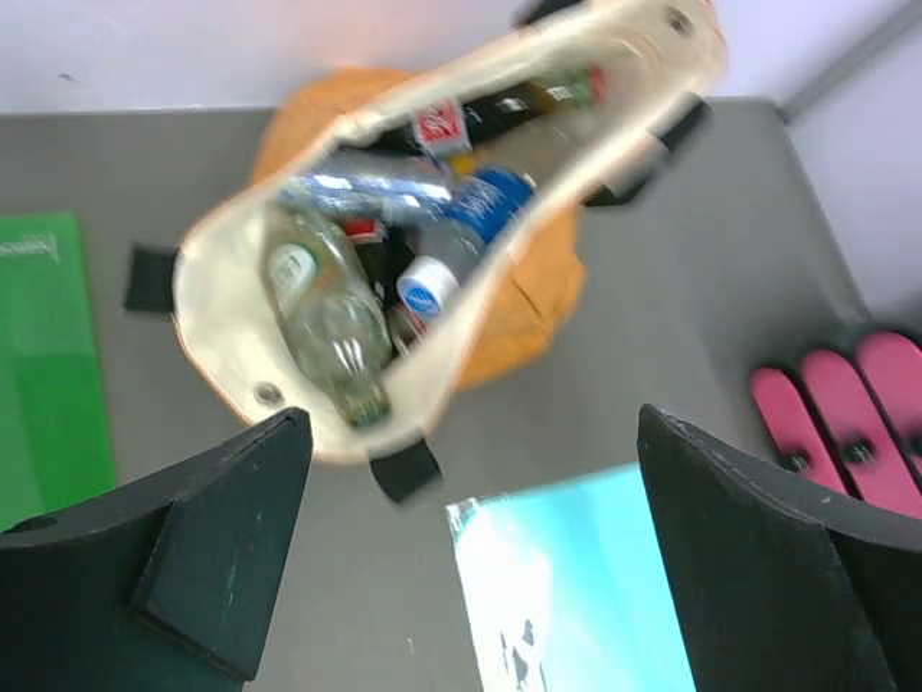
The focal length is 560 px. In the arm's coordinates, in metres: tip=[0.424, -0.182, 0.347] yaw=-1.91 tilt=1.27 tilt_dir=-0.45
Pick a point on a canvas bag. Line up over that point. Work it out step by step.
Canvas bag: at (228, 332)
Going straight down, the gripper lands at: (336, 516)
Gap right in the image ≈ -0.084 m
Gap up in the image ≈ 0.087 m
Image right, in the arm's axes = (cos(yaw), sin(yaw)) = (cos(-1.91), sin(-1.91)) = (-0.333, -0.943)
Image up, in the arm's axes = (-sin(yaw), cos(yaw)) = (0.943, -0.333)
Move = gap right · image right + gap up · image up = -0.084 · (-0.333, -0.943) + 0.087 · (0.943, -0.333) = (0.110, 0.050) m
New position = tip + move = (0.424, -0.182) + (0.110, 0.050) = (0.534, -0.132) m
Distance to move = √(0.110² + 0.050²) = 0.121 m
Lined up to begin with (within 0.02 m)? 0.121 ≥ 0.02, so no
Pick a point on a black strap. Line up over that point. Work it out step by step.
Black strap: at (149, 294)
Going straight down, the gripper lands at: (336, 516)
Gap right in the image ≈ -0.115 m
Gap up in the image ≈ 0.082 m
Image right, in the arm's axes = (cos(yaw), sin(yaw)) = (cos(-1.91), sin(-1.91)) = (-0.333, -0.943)
Image up, in the arm's axes = (-sin(yaw), cos(yaw)) = (0.943, -0.333)
Move = gap right · image right + gap up · image up = -0.115 · (-0.333, -0.943) + 0.082 · (0.943, -0.333) = (0.116, 0.081) m
New position = tip + move = (0.424, -0.182) + (0.116, 0.081) = (0.540, -0.101) m
Distance to move = √(0.116² + 0.081²) = 0.141 m
Lined up to begin with (within 0.02 m)? 0.141 ≥ 0.02, so no
